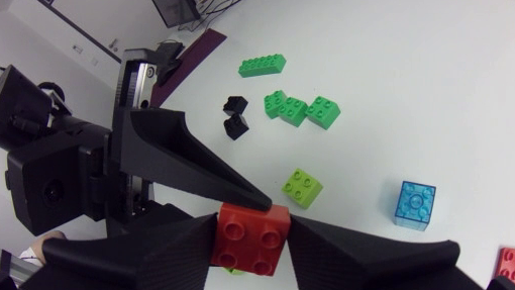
If a photographer sorted just the red brick at pixel (251, 237) and the blue brick at pixel (415, 205) into near and far layers, would the blue brick at pixel (415, 205) go in the background or the foreground? Format: JSON
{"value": "the background"}
To keep a tool well away from the blue brick at pixel (415, 205), on which side of the red brick at pixel (251, 237) should it wait, left or right in the image? Format: JSON
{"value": "left"}
If someone wrongly assumed the red brick at pixel (251, 237) and the blue brick at pixel (415, 205) were equally far from the camera, would they overestimate or underestimate how big the red brick at pixel (251, 237) is compared with the blue brick at pixel (415, 205)? Format: JSON
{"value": "overestimate"}
The blue brick at pixel (415, 205) lands on which side, left or right, if the image is flipped side-to-side? Format: JSON
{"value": "left"}
